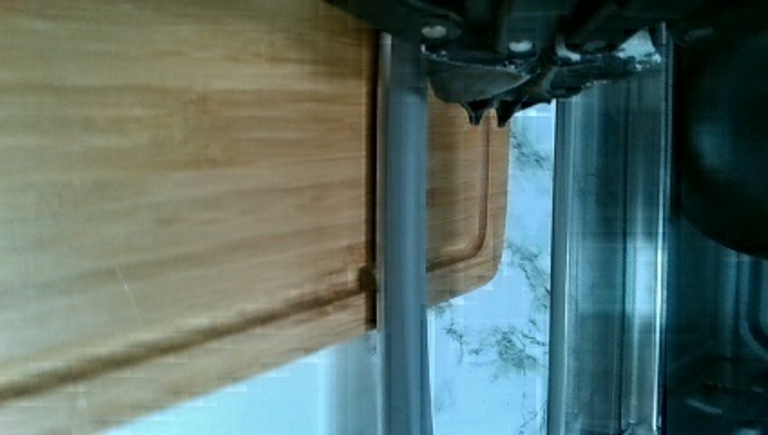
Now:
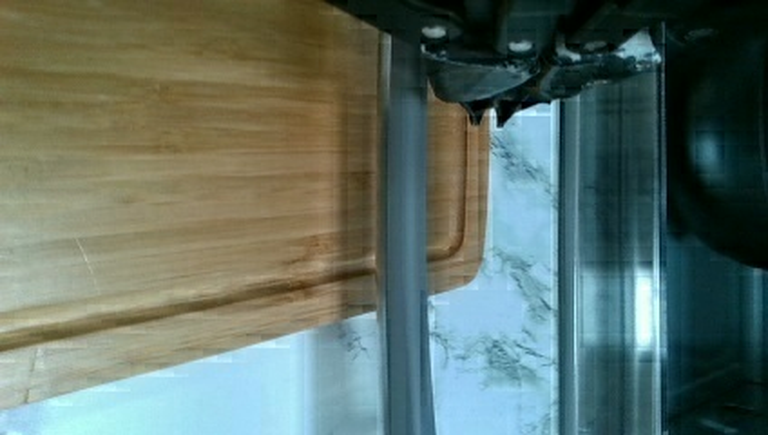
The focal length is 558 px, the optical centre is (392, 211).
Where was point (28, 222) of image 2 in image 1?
[65, 252]
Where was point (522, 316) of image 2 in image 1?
[528, 306]
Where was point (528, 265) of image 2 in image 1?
[534, 256]
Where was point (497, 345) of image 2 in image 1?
[506, 337]
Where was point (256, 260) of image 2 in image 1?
[294, 274]
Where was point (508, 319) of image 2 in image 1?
[516, 311]
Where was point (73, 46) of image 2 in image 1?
[106, 54]
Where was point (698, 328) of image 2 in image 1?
[685, 310]
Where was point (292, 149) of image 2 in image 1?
[327, 156]
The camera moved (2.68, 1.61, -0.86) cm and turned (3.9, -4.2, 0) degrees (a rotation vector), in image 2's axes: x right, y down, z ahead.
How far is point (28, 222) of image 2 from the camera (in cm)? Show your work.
Same point in image 1: (65, 252)
Lens distortion: small
Corrected for the turn = (65, 252) rotated by (-3.9, 4.2, 0) degrees = (116, 288)
Parallax in x = 116 - 28 = 88 px
Pixels from centre = 116 - 392 = -276 px
Depth = (focal length * move right - pixels from centre * move ahead) / parallax = (558 * 2.68 - (-276) * (-0.86)) / 88 = (1495.44 - 237.36) / 88 = 1258.08 / 88 = 14.3 cm
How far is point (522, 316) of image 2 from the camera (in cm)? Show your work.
Same point in image 1: (528, 306)
Lens distortion: small
Corrected for the turn = (528, 306) rotated by (-3.9, 4.2, 0) degrees = (575, 348)
Parallax in x = 575 - 522 = 53 px
Pixels from centre = 575 - 392 = 183 px
Depth = (focal length * move right - pixels from centre * move ahead) / parallax = (558 * 2.68 - 183 * (-0.86)) / 53 = (1495.44 - (-157.38)) / 53 = 1652.82 / 53 = 31.2 cm
